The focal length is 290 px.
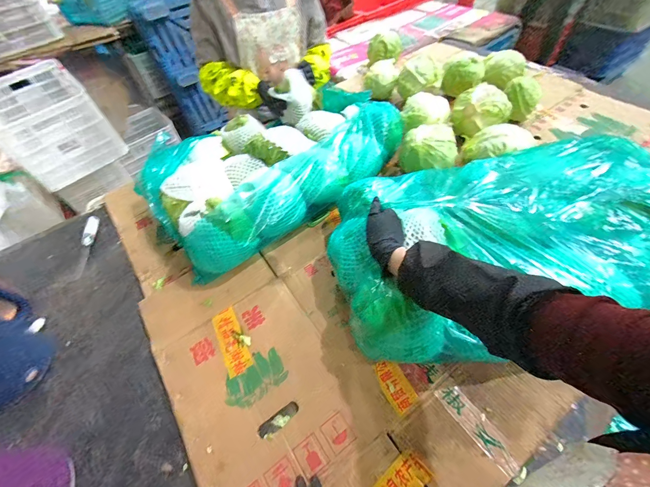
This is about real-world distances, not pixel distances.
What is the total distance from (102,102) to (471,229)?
100.33 inches

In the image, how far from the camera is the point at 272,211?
67.0cm

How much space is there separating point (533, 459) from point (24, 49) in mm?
2954

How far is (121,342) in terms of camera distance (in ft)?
2.096

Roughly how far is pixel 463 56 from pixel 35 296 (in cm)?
145.1

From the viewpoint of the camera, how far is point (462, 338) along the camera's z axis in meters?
0.453

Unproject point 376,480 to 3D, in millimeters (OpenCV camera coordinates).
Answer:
(81, 375, 461)

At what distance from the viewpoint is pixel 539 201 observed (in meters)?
0.574

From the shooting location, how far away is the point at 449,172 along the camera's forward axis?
0.659 metres

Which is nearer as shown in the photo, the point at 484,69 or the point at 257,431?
the point at 257,431

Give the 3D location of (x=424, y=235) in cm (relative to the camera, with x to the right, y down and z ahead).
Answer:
(18.8, -1.6, 55.3)

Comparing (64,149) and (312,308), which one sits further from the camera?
(64,149)

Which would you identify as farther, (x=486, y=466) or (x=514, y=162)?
(x=514, y=162)

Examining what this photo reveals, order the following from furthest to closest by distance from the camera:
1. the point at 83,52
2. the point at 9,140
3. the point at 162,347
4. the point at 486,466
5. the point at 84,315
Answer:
the point at 83,52
the point at 9,140
the point at 84,315
the point at 162,347
the point at 486,466

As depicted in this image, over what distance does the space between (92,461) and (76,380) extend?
0.172 m

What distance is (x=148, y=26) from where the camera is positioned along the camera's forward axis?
75.67 inches

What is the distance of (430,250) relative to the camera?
0.408 meters

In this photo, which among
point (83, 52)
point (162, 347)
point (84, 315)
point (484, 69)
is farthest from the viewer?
point (83, 52)

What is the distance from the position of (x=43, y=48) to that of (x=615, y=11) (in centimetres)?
350.2

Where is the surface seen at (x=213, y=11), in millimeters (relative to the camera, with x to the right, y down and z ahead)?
(-334, -695, 878)

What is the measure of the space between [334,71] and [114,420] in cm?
140.6

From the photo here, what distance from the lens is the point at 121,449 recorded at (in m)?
0.521

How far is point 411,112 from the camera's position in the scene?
35.21 inches
